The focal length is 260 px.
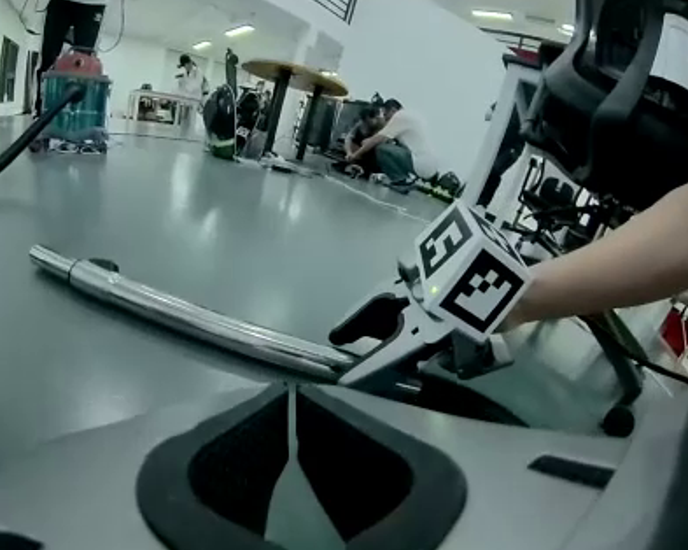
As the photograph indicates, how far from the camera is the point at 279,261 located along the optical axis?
0.505 metres

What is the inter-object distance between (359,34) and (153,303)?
6.065 metres

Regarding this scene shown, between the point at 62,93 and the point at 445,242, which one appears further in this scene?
the point at 62,93

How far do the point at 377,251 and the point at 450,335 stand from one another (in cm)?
54.7

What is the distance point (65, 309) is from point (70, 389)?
122 millimetres

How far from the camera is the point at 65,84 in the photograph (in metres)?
0.524

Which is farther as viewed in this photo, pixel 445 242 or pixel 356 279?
pixel 356 279

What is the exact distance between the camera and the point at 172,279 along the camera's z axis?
1.114 feet

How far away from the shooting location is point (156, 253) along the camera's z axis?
0.377 meters

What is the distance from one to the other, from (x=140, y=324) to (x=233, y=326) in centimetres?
11.7

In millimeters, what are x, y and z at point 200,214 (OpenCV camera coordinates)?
(-347, -147, 572)

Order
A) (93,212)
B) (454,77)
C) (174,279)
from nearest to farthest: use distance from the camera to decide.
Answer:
(174,279) → (93,212) → (454,77)

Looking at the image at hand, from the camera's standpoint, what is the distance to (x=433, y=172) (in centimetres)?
254.9

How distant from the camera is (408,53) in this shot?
366.4cm

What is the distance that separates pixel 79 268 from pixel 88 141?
1084 millimetres

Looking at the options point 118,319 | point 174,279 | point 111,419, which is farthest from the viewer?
point 174,279

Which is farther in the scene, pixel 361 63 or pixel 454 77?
pixel 361 63

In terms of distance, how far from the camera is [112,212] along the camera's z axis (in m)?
0.427

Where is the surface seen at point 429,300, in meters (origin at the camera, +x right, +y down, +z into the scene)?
(0.064, 0.019, 0.199)

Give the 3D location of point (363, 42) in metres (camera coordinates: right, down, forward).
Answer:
(0.566, -4.381, 4.072)

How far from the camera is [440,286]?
0.645ft

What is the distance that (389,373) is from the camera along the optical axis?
23.8 centimetres

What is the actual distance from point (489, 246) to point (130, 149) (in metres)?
1.507
